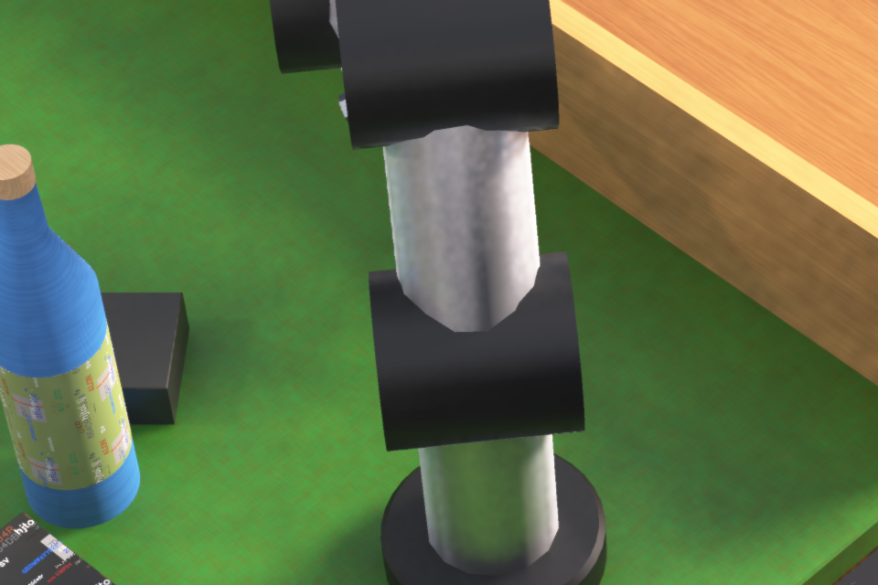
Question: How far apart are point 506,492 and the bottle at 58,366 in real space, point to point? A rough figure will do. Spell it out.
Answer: One foot.

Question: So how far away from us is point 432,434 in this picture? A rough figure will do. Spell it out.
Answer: Six feet.

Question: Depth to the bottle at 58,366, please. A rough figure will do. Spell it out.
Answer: Seven feet.

